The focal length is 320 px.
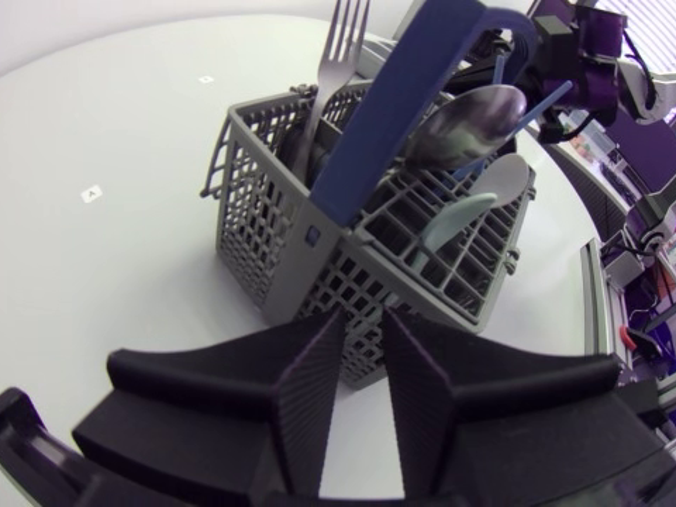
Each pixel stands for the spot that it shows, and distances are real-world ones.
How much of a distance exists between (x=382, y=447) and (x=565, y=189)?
0.76m

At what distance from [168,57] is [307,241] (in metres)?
0.43

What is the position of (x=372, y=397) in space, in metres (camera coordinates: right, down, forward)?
(0.022, 0.100, 0.203)

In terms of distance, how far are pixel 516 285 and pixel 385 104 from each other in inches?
12.68

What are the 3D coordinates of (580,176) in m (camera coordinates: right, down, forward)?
(1.635, -0.493, 1.654)

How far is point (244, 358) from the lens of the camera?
56mm

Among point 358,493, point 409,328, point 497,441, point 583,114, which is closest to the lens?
point 497,441

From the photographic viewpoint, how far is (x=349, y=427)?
18.6 centimetres

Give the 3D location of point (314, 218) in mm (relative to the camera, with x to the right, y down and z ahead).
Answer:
(-10, -14, 130)

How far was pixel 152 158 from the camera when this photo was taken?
25.0 centimetres

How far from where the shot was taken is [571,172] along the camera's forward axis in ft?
5.44

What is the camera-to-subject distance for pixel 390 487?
16.6 cm

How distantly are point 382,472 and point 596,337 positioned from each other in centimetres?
34.1

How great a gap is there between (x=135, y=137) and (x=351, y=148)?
267 mm

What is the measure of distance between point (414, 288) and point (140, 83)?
15.86 inches

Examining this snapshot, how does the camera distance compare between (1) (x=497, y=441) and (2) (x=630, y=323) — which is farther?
(2) (x=630, y=323)

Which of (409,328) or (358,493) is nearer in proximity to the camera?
(409,328)

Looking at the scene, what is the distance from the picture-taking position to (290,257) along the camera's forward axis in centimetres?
15.2

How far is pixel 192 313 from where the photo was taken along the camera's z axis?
19.3 cm

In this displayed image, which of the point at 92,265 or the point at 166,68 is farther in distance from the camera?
the point at 166,68

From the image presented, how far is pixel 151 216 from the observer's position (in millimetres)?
219

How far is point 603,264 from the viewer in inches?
15.54

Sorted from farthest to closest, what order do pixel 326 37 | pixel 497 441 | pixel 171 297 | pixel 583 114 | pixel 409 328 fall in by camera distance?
pixel 583 114 → pixel 326 37 → pixel 171 297 → pixel 409 328 → pixel 497 441
